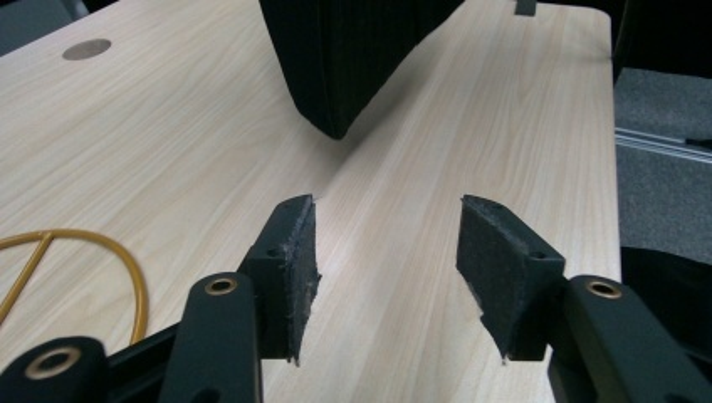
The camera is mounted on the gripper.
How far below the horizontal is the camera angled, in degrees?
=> 49 deg
